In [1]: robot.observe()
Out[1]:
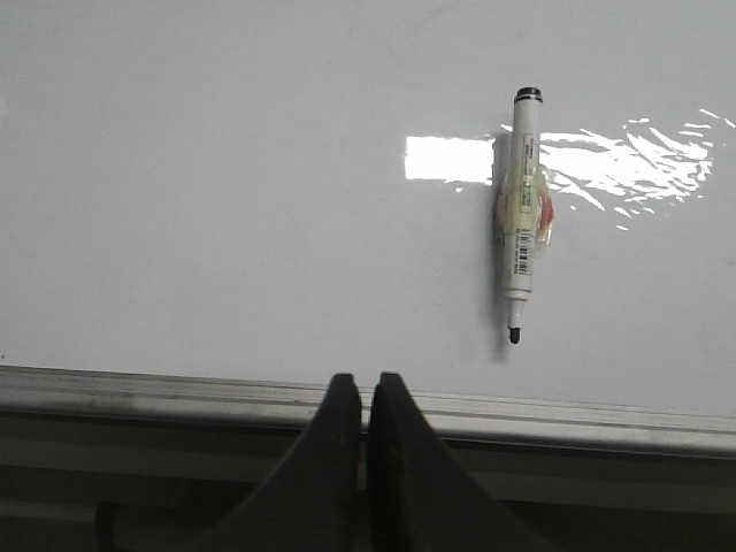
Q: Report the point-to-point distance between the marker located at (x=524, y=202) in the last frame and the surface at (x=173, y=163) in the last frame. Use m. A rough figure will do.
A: about 0.19 m
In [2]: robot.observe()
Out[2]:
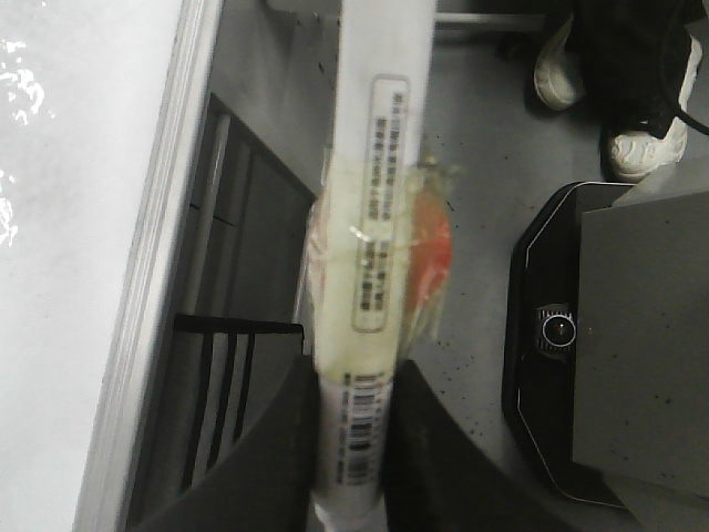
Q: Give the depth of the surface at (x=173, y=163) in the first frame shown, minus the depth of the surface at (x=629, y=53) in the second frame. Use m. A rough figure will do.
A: -0.55 m
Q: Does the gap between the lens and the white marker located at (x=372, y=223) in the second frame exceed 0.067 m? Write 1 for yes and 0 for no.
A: 1
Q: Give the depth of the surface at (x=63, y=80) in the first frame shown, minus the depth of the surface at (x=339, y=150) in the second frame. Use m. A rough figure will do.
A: 0.24 m
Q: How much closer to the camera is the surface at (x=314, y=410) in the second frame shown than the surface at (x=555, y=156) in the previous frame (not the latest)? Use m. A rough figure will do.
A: 0.24 m
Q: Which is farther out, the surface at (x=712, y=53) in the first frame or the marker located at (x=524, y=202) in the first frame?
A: the surface at (x=712, y=53) in the first frame
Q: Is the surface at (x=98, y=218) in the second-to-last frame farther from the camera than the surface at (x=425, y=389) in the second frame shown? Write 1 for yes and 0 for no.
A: 1
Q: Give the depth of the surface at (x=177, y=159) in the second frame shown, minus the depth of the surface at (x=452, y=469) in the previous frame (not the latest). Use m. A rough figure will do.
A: 0.20 m
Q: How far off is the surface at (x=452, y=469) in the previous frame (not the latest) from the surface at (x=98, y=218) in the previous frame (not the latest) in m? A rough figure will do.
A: about 0.28 m
